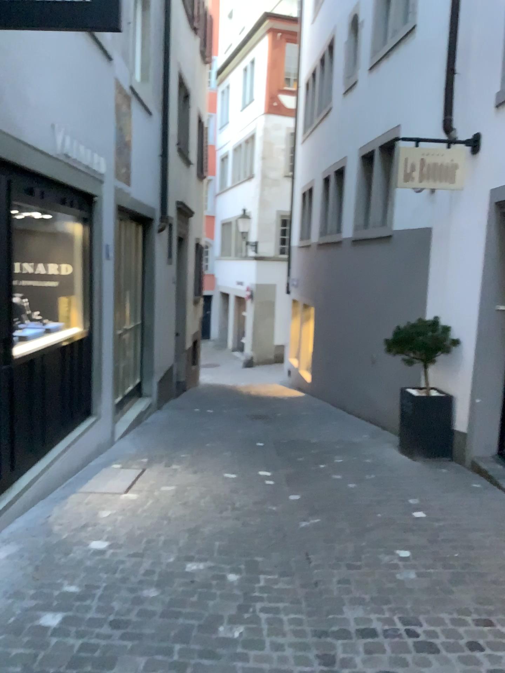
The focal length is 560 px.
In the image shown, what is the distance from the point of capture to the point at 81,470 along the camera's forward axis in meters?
4.80

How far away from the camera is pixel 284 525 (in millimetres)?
3803

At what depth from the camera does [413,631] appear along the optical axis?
2.51 m

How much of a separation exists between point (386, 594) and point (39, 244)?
3.15 m

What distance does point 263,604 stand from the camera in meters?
2.71

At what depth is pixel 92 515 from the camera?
372 centimetres

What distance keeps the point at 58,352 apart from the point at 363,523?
2.62 metres

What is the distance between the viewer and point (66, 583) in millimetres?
2771

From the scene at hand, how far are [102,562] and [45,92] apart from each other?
3049mm

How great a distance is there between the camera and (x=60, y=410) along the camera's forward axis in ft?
15.1

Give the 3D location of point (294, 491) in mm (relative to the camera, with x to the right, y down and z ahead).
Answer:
(350, 1319, 4578)

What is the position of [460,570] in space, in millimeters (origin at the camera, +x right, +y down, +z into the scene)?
(1158, 1339, 3129)

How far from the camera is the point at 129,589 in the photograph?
2758 mm

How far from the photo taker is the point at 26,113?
3.57 metres

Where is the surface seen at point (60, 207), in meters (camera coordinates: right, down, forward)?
(-1.50, -0.96, 4.45)

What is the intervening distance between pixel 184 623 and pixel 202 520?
51.6 inches
